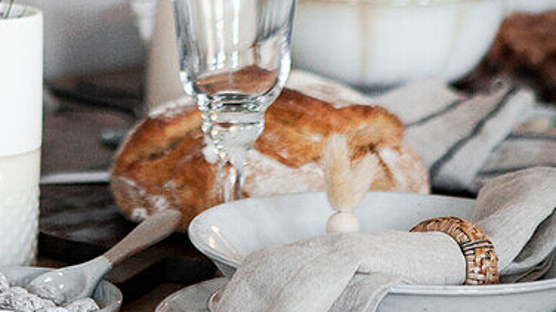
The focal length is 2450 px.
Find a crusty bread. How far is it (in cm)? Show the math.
Position in the image: (272, 157)
Opposite edges: (110, 173), (399, 130)
Size in the image = sqrt((399 - 110)**2 + (173 - 130)**2) = 292 px
True size ~ 17.1 cm
Distance from the camera = focal length * true size / size in the image = 2450 * 17.1 / 292 = 143.5 cm
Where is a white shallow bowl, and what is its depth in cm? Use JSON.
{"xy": [402, 305], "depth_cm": 114.3}
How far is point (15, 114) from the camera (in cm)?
130.4
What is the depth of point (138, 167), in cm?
143.4
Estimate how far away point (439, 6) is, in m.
1.73
